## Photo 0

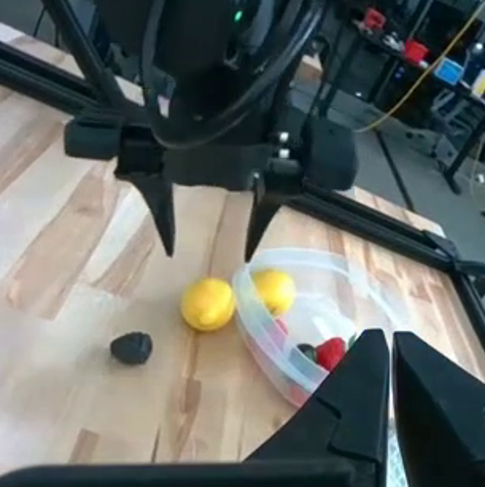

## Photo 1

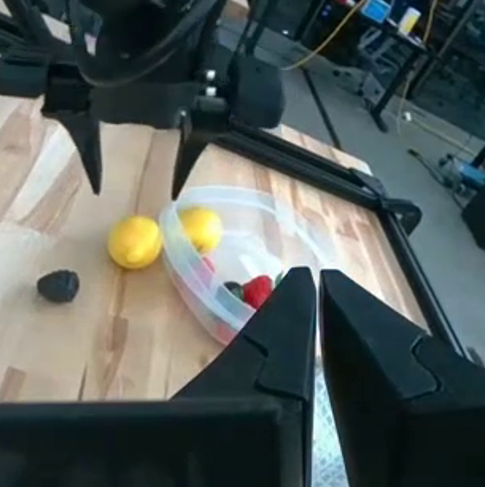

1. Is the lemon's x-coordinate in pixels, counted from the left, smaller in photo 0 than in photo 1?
No
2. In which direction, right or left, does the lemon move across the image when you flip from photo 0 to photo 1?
Left
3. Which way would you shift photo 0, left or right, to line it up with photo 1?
Left
